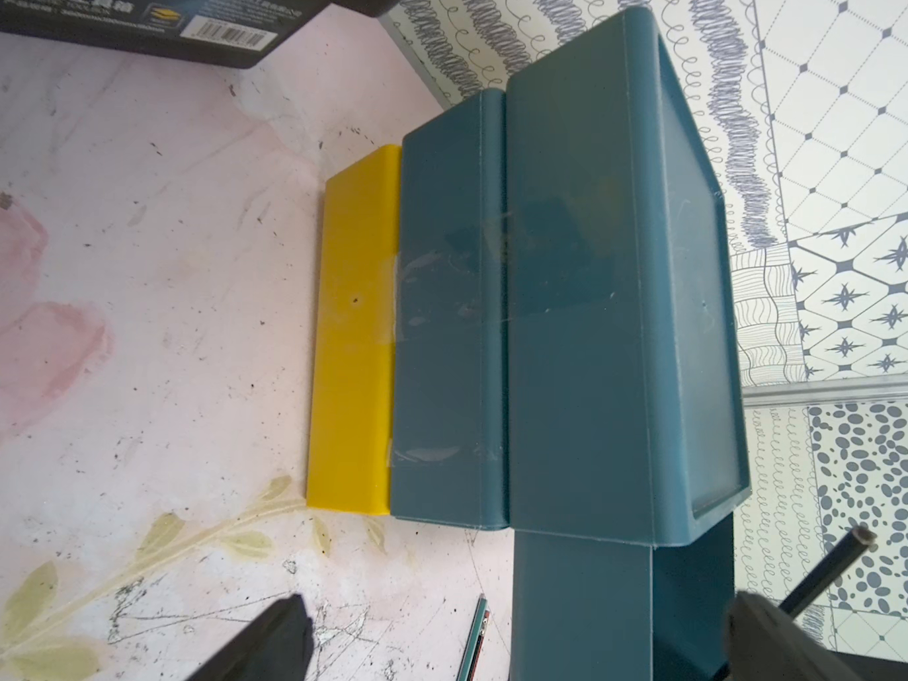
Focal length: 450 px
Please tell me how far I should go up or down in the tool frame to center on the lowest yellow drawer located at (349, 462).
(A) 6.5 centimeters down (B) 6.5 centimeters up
A

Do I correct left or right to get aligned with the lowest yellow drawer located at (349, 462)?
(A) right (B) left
B

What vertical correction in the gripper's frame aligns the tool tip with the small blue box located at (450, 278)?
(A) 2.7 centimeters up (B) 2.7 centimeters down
A

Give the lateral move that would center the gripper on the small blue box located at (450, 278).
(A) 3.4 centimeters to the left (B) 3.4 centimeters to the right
A

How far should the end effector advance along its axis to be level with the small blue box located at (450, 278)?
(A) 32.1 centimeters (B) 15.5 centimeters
B

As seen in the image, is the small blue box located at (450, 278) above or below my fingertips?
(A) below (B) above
B

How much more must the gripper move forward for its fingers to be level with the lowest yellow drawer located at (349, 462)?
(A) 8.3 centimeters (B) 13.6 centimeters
B

